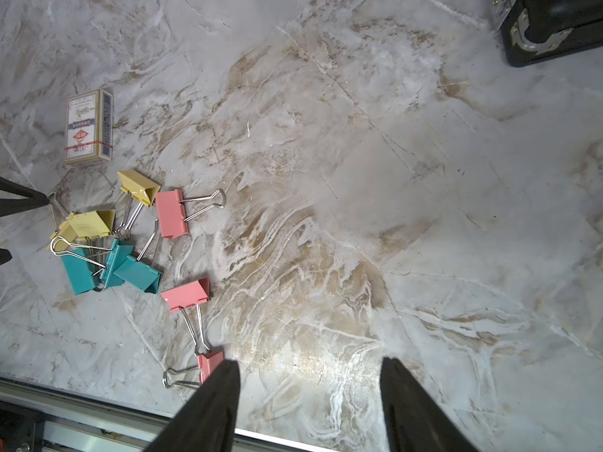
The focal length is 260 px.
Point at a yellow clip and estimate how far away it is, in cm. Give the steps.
Location: (92, 225)
Opposite edges: (72, 227), (113, 221)
Size in pixels = sqrt((113 - 72)**2 + (227 - 221)**2) = 41 px
Actual size ~ 5.1 cm
Distance = focal length * actual size / size in pixels = 260 * 5.1 / 41 = 32.3 cm
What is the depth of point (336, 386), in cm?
24.8
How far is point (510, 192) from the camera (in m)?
0.225
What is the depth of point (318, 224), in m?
0.265
